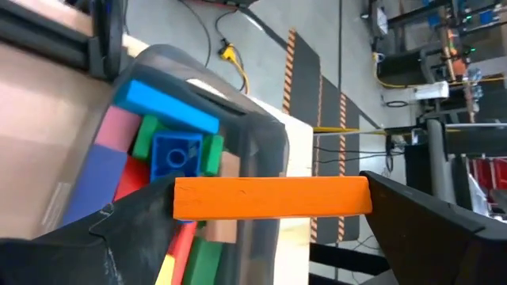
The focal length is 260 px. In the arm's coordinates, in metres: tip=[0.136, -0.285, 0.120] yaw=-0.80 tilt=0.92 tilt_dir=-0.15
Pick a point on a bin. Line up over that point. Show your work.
Bin: pixel (261, 171)
Where the gripper would land: (277, 184)
Offset right in the image ≈ 0.127 m (measured in the arm's xy plane; from this camera angle, the point appears left of the landing spot)
Offset up in the image ≈ 0.010 m
Image right, in the arm's axes = (cos(yaw), sin(yaw)) = (cos(-0.80), sin(-0.80)) = (0.697, -0.717)
Image up, in the arm's axes = (-sin(yaw), cos(yaw)) = (0.717, 0.697)
Move = offset right × image right + offset up × image up = 0.127 × (0.697, -0.717) + 0.010 × (0.717, 0.697) = (0.096, -0.084) m
New position = tip + move = (0.136, -0.285) + (0.096, -0.084) = (0.232, -0.369) m
Length of the move = √(0.096² + (-0.084)²) = 0.128 m
Lined up to begin with (within 0.02 m)? 0.128 ≥ 0.02, so no
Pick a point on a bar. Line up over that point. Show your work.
Bar: pixel (272, 197)
Where the gripper would land: (277, 184)
Offset right in the image ≈ -0.016 m
Offset up in the image ≈ -0.004 m
Image right, in the arm's axes = (cos(yaw), sin(yaw)) = (cos(-0.80), sin(-0.80)) = (0.697, -0.717)
Image up, in the arm's axes = (-sin(yaw), cos(yaw)) = (0.717, 0.697)
Move = offset right × image right + offset up × image up = -0.016 × (0.697, -0.717) + (-0.004) × (0.717, 0.697) = (-0.014, 0.009) m
New position = tip + move = (0.136, -0.285) + (-0.014, 0.009) = (0.122, -0.276) m
Length of the move = √((-0.014)² + 0.009²) = 0.017 m
Lined up to begin with (within 0.02 m)? 0.017 < 0.02, so yes
